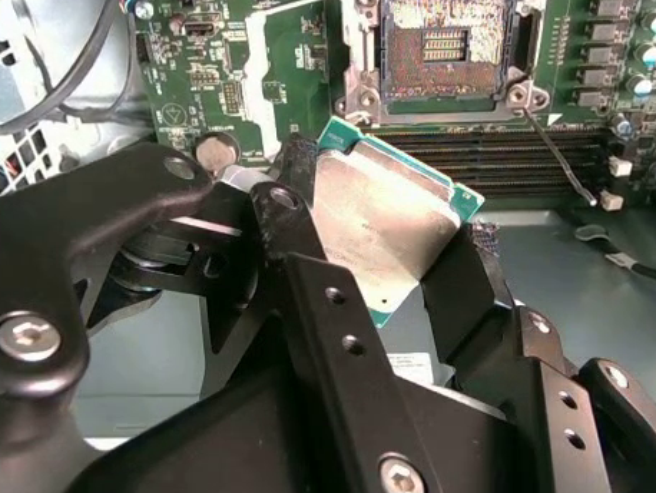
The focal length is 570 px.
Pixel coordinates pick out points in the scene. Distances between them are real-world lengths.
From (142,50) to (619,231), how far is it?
0.253 meters

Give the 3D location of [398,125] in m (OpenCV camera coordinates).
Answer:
(0.035, -0.060, 0.280)

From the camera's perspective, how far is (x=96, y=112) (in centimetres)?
29.9

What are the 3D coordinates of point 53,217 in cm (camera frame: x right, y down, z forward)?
(-4.0, -0.4, 8.4)

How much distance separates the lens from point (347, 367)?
0.076 metres

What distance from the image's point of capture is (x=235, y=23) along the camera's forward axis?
10.05 inches

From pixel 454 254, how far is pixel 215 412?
8.7 centimetres

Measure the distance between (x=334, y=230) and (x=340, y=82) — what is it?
5.58 inches

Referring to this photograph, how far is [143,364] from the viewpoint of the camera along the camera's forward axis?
0.767 feet

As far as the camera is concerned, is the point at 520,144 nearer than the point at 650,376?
No

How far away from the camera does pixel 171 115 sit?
11.18 inches

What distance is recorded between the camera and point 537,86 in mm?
265

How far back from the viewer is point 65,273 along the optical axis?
0.076m

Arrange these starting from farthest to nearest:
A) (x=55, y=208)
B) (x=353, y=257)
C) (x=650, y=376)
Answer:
(x=650, y=376)
(x=353, y=257)
(x=55, y=208)

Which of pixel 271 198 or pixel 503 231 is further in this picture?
pixel 503 231

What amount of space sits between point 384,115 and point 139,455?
0.235 metres

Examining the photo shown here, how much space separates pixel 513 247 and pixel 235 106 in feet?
0.517

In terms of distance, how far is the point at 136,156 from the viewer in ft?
0.343

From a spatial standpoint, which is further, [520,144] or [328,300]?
[520,144]

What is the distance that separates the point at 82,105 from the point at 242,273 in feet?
0.755

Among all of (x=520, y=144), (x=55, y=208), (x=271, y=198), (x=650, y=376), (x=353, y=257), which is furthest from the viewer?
(x=520, y=144)

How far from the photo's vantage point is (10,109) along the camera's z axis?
0.197 m

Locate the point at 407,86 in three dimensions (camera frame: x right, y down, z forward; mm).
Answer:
(38, -75, 265)
